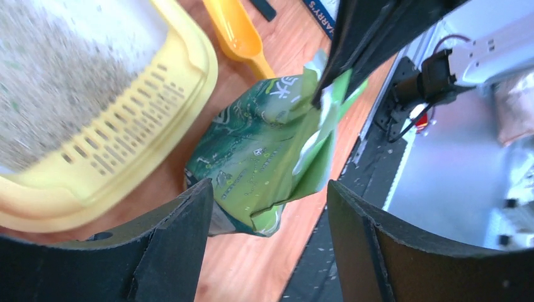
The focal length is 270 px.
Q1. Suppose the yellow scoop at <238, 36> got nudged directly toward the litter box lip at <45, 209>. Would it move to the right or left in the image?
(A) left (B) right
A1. (A) left

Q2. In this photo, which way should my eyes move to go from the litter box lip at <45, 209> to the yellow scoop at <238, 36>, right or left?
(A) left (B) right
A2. (B) right

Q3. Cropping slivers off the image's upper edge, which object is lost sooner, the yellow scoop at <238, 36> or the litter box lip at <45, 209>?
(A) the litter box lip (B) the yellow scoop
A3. (B) the yellow scoop

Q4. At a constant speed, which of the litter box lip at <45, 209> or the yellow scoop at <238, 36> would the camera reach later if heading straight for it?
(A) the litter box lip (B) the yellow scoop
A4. (B) the yellow scoop

